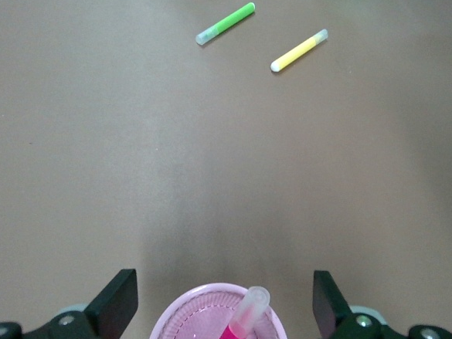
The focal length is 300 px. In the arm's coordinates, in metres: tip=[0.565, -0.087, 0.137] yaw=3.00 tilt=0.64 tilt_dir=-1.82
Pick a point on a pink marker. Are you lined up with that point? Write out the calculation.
Pink marker: at (254, 303)
Spot straight below the gripper: (223, 314)
Error right in the image: about 0.019 m
Error up in the image: about -0.004 m
Image right, in the arm's axes = (cos(yaw), sin(yaw)) = (cos(3.00), sin(3.00)) = (-0.990, 0.141)
Image up, in the arm's axes = (-sin(yaw), cos(yaw)) = (-0.141, -0.990)
Move = error right * image right + error up * image up = 0.019 * (-0.990, 0.141) + (-0.004) * (-0.141, -0.990) = (-0.018, 0.007) m
Goal = tip + move = (0.565, -0.087) + (-0.018, 0.007) = (0.547, -0.080) m
Length of the move = sqrt((-0.018)^2 + 0.007^2) = 0.019 m
Lined up (within 0.02 m)? 0.019 < 0.02, so yes
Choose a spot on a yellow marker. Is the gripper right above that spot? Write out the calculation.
Yellow marker: at (309, 43)
Spot straight below the gripper: (223, 314)
Error right in the image: about 0.127 m
Error up in the image: about 0.390 m
Image right, in the arm's axes = (cos(yaw), sin(yaw)) = (cos(3.00), sin(3.00)) = (-0.990, 0.141)
Image up, in the arm's axes = (-sin(yaw), cos(yaw)) = (-0.141, -0.990)
Move = error right * image right + error up * image up = 0.127 * (-0.990, 0.141) + 0.390 * (-0.141, -0.990) = (-0.181, -0.368) m
Goal = tip + move = (0.565, -0.087) + (-0.181, -0.368) = (0.384, -0.455) m
Length of the move = sqrt((-0.181)^2 + (-0.368)^2) = 0.410 m
Lined up (within 0.02 m)? 0.410 >= 0.02, so no
